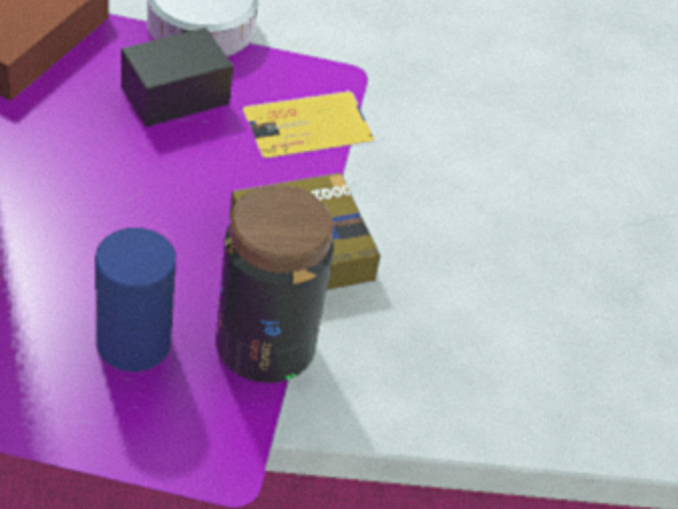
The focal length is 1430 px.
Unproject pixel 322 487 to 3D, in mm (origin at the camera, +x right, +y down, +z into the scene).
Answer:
(-18, 252, 1555)

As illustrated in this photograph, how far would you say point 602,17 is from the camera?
46.41 inches

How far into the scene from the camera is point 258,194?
83.1 centimetres

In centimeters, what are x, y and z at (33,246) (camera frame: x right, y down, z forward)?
(-20.2, -0.5, 94.1)

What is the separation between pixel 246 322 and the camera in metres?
0.845

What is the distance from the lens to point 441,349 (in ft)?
3.039

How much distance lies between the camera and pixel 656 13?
3.908ft

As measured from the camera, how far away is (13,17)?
3.410 feet

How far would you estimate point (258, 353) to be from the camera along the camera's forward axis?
86.2 centimetres

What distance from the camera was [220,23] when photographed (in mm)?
1062

